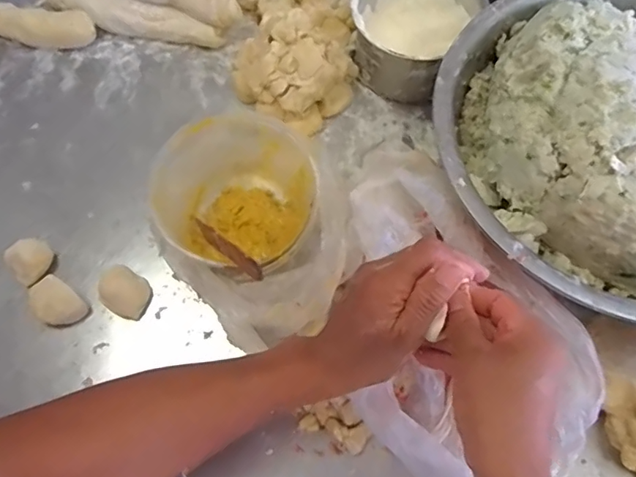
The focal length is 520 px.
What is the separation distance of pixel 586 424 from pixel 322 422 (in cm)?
23.3

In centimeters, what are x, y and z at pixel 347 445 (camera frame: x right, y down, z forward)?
(2.7, 19.2, 48.0)

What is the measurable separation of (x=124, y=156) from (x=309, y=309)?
31.5 centimetres

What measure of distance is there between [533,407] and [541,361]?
1.12 inches

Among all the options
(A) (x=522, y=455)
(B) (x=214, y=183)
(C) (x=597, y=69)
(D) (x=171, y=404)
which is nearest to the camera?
(A) (x=522, y=455)

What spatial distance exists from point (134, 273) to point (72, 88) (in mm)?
276

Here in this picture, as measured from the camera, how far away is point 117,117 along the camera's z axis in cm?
64.0

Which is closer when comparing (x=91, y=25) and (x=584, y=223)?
(x=584, y=223)

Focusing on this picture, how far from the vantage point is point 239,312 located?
461mm

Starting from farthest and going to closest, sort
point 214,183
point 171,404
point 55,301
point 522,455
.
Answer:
point 214,183
point 55,301
point 171,404
point 522,455

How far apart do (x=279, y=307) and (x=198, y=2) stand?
1.339 ft

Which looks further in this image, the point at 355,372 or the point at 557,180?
the point at 557,180

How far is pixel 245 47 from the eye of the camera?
661 millimetres

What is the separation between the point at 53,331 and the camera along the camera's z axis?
0.536m

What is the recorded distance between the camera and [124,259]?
565mm

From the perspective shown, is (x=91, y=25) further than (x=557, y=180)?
Yes

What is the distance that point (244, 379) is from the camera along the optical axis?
1.246ft

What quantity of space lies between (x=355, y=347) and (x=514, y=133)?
0.275 meters

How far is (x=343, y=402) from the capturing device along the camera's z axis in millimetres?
488

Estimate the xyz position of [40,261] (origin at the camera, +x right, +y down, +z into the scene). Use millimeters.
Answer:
(-292, 24, 546)

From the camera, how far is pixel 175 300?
55.1 centimetres

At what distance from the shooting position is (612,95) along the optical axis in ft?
1.474

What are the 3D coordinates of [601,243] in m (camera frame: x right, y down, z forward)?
(0.262, 0.005, 0.476)
